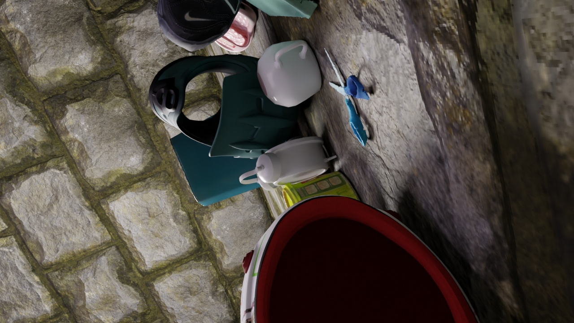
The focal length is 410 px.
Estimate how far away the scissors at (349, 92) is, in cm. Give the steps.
Edge pixels: (324, 48), (368, 138)
True size parallel to the image plane ≈ 11.6 cm
Size in pixels = sqrt((368 - 324)^2 + (138 - 48)^2) = 100 px
Distance = focal length * true size / size in pixels = 410 * 11.6 / 100 = 47.6 cm
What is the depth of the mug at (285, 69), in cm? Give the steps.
Edge pixels: (290, 40), (290, 107)
True size parallel to the image plane ≈ 9.2 cm
Size in pixels = 107 - 40 = 67 px
Distance = focal length * true size / size in pixels = 410 * 9.2 / 67 = 56.3 cm
